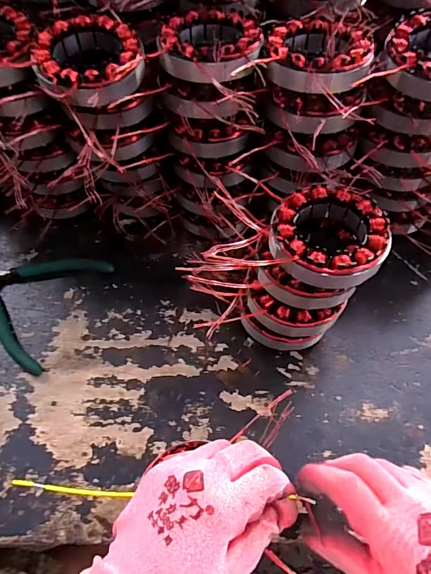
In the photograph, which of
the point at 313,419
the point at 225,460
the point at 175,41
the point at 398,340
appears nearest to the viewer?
the point at 225,460

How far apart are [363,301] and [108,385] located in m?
0.265

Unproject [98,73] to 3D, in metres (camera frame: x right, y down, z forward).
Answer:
(-0.091, -0.165, 0.301)

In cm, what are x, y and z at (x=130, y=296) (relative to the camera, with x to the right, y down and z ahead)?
(-8.8, 1.0, 40.6)

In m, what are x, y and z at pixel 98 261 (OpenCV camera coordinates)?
(-0.128, -0.028, 0.424)

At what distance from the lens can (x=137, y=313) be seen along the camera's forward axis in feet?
1.294

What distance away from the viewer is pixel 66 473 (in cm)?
31.3

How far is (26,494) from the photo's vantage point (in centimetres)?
30.4

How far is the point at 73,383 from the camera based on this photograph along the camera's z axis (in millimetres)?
353

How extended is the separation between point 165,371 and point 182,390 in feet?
0.084

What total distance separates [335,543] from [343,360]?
159 millimetres

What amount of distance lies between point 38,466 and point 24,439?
26 mm

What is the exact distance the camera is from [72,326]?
1.266ft

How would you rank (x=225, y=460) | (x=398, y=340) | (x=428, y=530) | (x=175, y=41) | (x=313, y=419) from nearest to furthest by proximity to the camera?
1. (x=428, y=530)
2. (x=225, y=460)
3. (x=175, y=41)
4. (x=313, y=419)
5. (x=398, y=340)

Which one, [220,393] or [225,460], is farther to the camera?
[220,393]

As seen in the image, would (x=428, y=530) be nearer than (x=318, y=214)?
Yes

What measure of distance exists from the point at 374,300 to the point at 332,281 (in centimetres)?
14.4

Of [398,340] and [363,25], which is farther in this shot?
[398,340]

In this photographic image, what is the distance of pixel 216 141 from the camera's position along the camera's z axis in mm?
355

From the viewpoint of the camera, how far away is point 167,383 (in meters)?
0.355

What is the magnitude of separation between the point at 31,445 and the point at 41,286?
161 millimetres

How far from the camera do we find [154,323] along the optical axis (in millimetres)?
389

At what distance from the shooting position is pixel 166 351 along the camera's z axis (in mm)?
372
